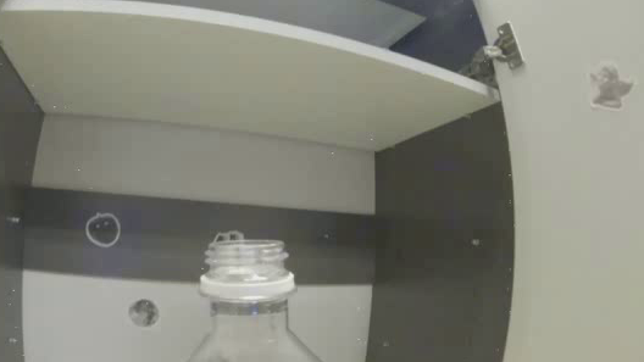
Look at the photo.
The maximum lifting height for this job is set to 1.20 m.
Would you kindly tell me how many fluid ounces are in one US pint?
There are 16 US fluid ounces in one US pint.

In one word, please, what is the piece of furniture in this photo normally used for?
Storage

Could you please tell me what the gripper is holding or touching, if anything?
No gripper fingers are visible, so I can't tell whether it is holding or touching anything.

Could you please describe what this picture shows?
The picture looks into an open cabinet with pale and dark panels and a pale shelf, with the top of a clear, uncapped plastic bottle in the foreground.

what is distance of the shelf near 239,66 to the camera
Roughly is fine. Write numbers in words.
Thirty-six centimetres.

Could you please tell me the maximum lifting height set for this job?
1.20 m

